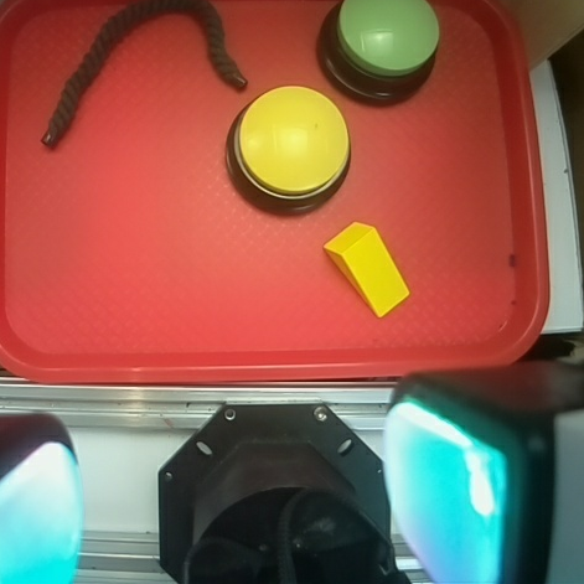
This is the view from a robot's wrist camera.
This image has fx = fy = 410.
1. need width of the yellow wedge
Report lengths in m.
~0.033 m
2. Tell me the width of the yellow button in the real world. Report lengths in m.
~0.072 m
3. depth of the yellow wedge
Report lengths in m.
~0.278 m
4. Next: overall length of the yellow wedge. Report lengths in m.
~0.065 m
